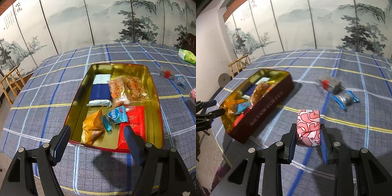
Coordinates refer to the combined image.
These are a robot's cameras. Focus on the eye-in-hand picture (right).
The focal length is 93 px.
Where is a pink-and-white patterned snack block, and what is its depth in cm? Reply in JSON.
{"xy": [308, 125], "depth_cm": 11.1}
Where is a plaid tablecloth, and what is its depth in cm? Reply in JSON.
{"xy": [382, 105], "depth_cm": 18.4}
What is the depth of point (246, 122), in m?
0.173
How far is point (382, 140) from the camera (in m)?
0.130
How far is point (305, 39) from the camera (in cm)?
96.9
